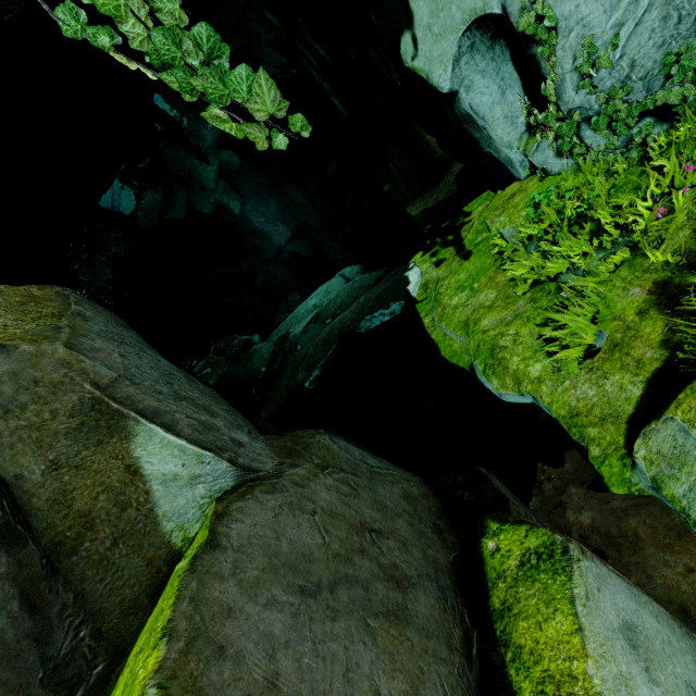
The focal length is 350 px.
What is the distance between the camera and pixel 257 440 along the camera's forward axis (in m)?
2.52

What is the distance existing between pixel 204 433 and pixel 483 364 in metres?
3.84

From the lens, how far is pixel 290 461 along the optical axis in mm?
2418

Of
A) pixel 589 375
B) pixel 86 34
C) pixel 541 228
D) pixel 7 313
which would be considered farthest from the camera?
pixel 541 228

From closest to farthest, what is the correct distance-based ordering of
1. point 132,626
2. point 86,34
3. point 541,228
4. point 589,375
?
point 132,626 → point 86,34 → point 589,375 → point 541,228

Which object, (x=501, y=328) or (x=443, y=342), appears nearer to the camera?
(x=501, y=328)

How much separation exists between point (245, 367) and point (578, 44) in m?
13.5

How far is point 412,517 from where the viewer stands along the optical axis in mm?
2682

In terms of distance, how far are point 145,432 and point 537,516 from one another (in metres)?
3.53

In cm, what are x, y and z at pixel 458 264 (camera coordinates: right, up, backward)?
(234, 177, -739)

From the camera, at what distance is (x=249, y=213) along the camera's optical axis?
21.0 m

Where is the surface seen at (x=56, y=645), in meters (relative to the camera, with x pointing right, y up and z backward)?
(-1.11, -1.13, -1.33)

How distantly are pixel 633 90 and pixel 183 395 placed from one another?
18.2 ft

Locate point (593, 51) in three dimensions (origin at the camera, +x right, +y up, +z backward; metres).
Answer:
(2.58, 3.12, -3.66)

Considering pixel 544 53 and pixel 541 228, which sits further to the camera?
pixel 541 228

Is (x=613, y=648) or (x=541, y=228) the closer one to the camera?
(x=613, y=648)

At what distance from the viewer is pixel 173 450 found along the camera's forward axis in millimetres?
1832

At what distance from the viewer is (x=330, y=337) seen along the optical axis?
34.2 ft

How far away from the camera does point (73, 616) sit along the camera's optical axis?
4.73 ft

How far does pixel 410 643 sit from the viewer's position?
162 cm

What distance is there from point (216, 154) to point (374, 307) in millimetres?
14191

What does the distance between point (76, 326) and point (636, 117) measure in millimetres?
5872

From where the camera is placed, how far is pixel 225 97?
66.9 inches
